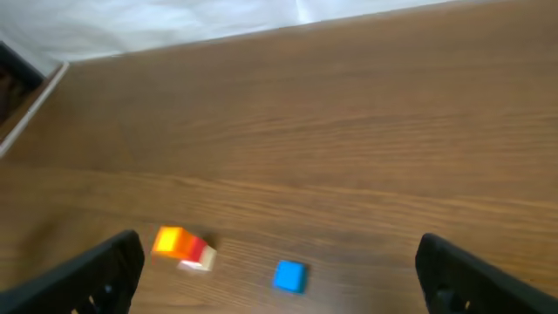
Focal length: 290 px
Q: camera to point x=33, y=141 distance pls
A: 69.0 cm.
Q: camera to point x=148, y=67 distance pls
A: 71.5 cm.
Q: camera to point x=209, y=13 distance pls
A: 64.4 cm.
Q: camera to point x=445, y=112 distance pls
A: 37.7 cm.
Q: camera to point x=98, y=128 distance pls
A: 62.7 cm.
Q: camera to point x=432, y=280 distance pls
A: 8.9 cm.
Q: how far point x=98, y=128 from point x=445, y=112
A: 66.6 cm.
